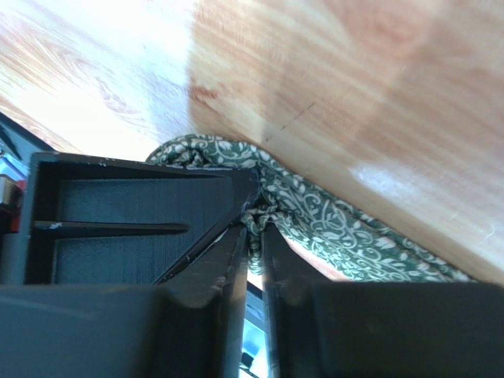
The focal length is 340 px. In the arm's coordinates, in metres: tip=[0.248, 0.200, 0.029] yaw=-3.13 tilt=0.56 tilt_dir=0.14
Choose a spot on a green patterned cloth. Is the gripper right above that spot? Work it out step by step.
Green patterned cloth: pixel (347, 238)
Where the gripper would land: (252, 226)
Offset right in the image ≈ 0.038 m
Offset up in the image ≈ 0.009 m (as if seen from straight overhead; perspective puts the point's pixel below the landing spot)
Image right, in the arm's axes = (cos(yaw), sin(yaw)) = (cos(-3.13), sin(-3.13)) = (-1.000, -0.012)
Image up, in the arm's axes = (-sin(yaw), cos(yaw)) = (0.012, -1.000)
Move = offset right × image right + offset up × image up = 0.038 × (-1.000, -0.012) + 0.009 × (0.012, -1.000) = (-0.038, -0.009) m
Goal = tip + move = (0.248, 0.200) + (-0.038, -0.009) = (0.210, 0.191) m
Length of the move = √((-0.038)² + (-0.009)²) = 0.039 m
Lined up (within 0.02 m)? 0.039 ≥ 0.02, so no
